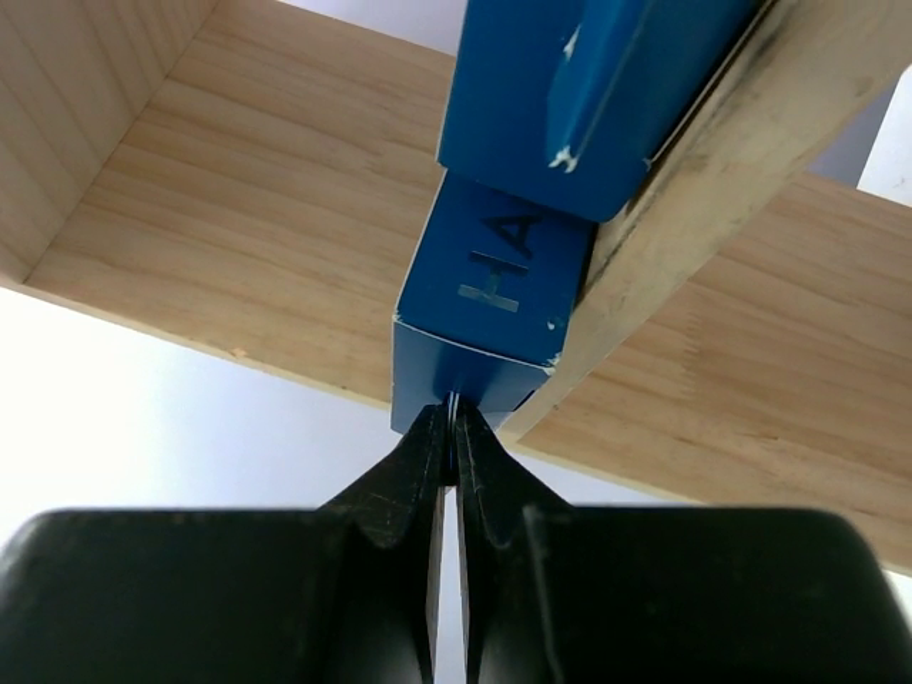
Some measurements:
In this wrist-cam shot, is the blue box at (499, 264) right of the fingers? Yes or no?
yes

